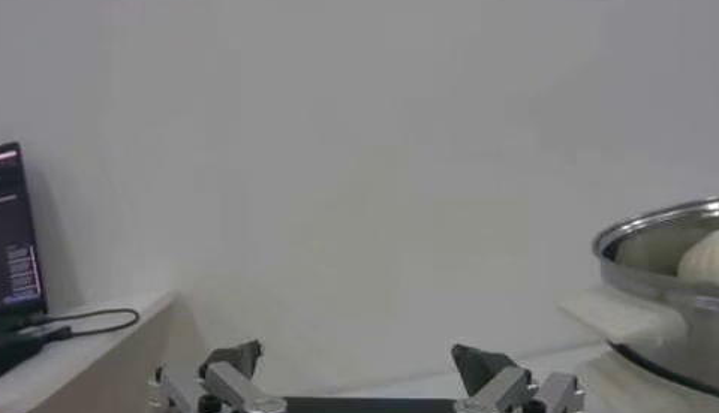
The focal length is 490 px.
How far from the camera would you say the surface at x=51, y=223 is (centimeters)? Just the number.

71.6

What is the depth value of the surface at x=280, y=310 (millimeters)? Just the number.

720

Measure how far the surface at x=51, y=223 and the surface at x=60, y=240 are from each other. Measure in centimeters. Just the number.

2.8

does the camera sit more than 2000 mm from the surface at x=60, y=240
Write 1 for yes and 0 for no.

0

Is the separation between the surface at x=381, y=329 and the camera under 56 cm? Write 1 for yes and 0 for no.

0

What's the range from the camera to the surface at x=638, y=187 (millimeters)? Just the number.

681

